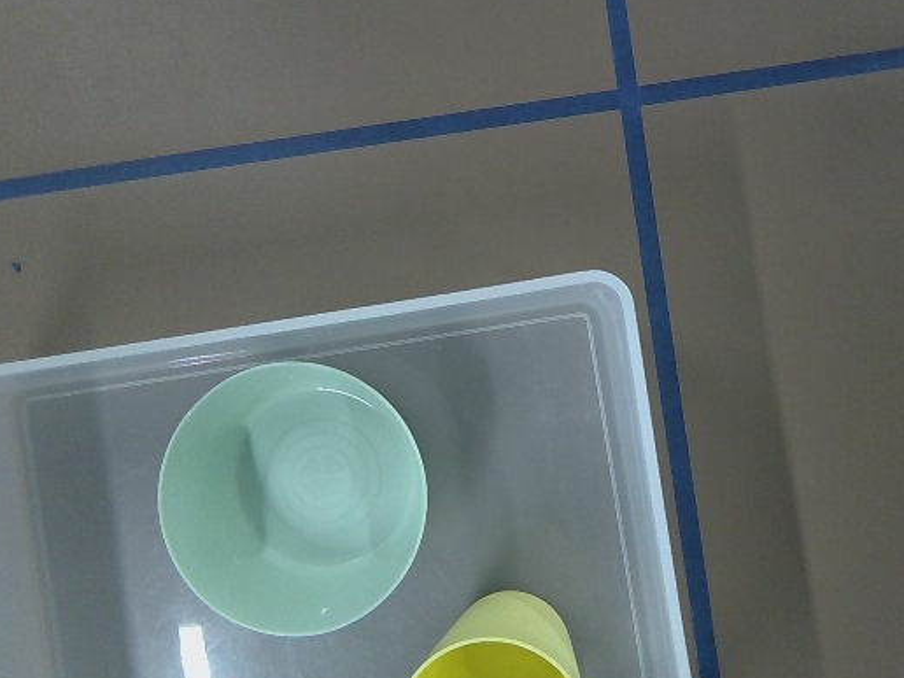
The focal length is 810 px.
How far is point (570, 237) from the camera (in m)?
0.399
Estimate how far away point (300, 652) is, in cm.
39.9
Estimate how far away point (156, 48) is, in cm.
40.7
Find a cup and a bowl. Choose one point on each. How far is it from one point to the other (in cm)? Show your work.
Cup: pixel (498, 663), depth ≈ 38.4 cm
Bowl: pixel (291, 496), depth ≈ 39.8 cm
Gap across the image ≈ 12.6 cm
Depth gap = 39.8 − 38.4 = 1.4 cm
Straight-line distance = √(gap across the image² + depth gap²) = √(12.6² + 1.4²) = 12.7 cm
